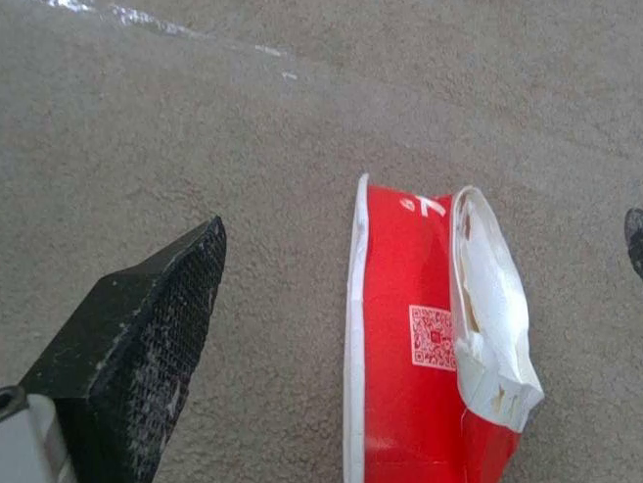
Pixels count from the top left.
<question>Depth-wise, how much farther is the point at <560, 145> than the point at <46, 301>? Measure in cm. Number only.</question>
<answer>5.4</answer>
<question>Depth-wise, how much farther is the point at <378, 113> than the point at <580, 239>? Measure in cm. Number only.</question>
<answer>4.6</answer>
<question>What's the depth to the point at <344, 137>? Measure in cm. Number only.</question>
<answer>30.5</answer>
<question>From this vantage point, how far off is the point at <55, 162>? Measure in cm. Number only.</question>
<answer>29.0</answer>
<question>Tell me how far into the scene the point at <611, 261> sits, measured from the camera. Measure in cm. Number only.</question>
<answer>26.3</answer>
